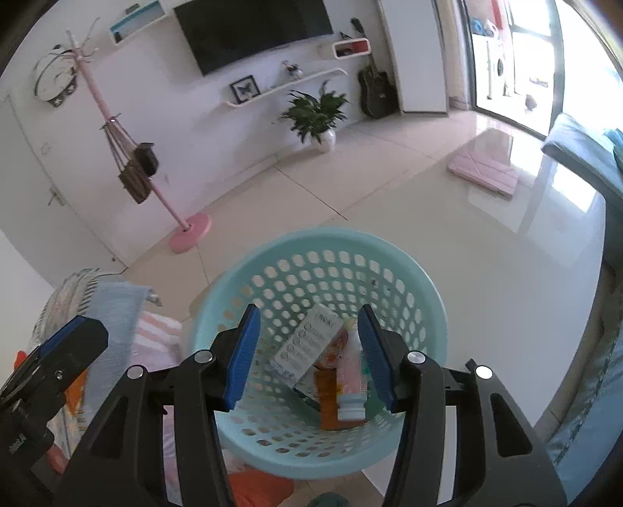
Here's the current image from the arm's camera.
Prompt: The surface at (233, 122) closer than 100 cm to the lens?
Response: nope

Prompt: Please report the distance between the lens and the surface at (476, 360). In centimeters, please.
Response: ~32.1 cm

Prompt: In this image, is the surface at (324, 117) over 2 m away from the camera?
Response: nope

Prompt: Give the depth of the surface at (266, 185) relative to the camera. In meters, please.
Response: ~1.685 m

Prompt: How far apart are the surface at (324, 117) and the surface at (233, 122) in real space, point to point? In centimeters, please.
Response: ~65.0 cm

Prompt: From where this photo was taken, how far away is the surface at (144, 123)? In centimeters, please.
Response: ~114.2 cm

